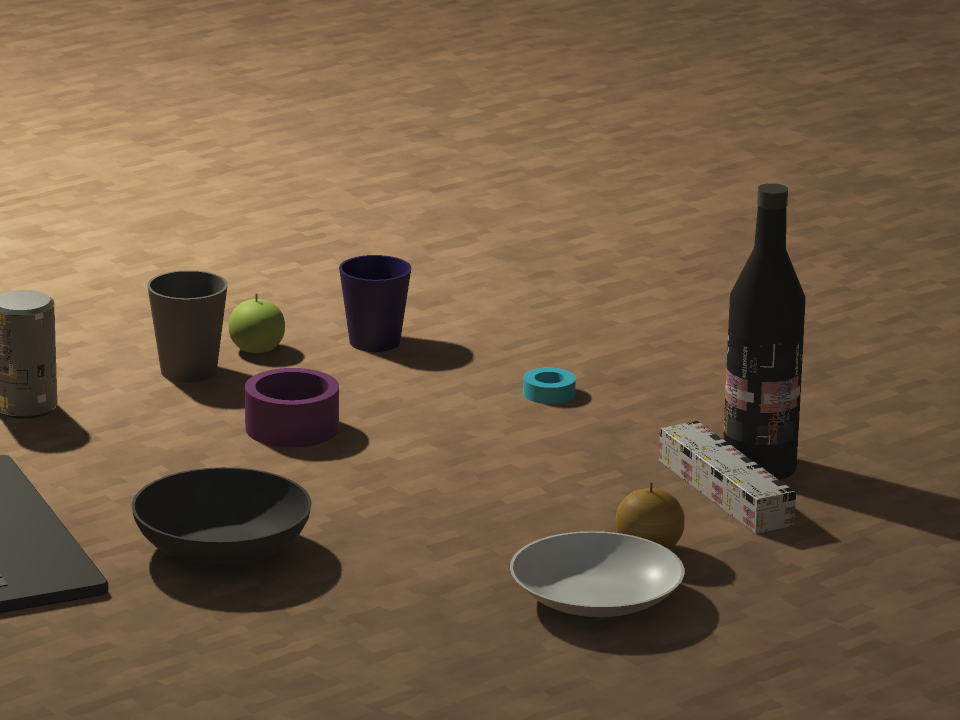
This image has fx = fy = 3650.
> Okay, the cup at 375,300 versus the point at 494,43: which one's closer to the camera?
The closer one is the cup at 375,300.
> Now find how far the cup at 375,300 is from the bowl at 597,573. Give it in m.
About 0.60m apart.
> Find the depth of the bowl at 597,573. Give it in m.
Its depth is about 3.48m.
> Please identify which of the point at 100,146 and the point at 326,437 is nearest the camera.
The point at 326,437, it seems.
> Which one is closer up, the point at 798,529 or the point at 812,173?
Closer: the point at 798,529
